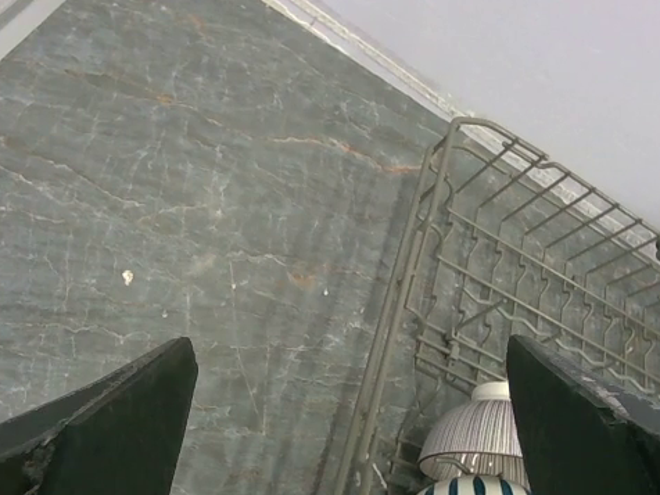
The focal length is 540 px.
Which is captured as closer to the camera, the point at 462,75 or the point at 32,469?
the point at 32,469

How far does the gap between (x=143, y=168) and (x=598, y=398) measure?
0.37m

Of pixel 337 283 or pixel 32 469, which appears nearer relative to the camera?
pixel 32 469

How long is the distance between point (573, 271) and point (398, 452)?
0.30m

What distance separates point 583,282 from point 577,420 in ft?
1.73

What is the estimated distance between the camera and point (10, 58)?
40.1cm

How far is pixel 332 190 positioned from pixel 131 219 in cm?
16.9

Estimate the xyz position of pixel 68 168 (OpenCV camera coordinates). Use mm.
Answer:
(-178, -54, 380)

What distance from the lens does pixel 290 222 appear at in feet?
1.44

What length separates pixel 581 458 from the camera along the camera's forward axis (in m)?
0.09

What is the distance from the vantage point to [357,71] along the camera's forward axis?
56.0 cm

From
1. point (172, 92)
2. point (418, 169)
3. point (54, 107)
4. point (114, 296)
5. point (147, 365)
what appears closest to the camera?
point (147, 365)

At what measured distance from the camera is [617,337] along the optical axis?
0.55 meters

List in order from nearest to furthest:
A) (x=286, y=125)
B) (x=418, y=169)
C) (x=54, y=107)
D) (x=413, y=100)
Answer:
(x=54, y=107)
(x=286, y=125)
(x=418, y=169)
(x=413, y=100)

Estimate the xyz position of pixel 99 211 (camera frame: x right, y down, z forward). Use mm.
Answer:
(-156, -24, 374)

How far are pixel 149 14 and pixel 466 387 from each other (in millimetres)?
412

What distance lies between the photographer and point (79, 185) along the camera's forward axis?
378 millimetres

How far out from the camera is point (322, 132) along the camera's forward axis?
1.638 feet

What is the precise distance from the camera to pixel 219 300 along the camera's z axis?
381 mm

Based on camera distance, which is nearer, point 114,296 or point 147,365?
point 147,365

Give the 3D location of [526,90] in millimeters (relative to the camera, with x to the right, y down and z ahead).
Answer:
(199, -159, 547)

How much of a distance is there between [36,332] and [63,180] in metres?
0.11

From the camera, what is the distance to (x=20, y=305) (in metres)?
0.33
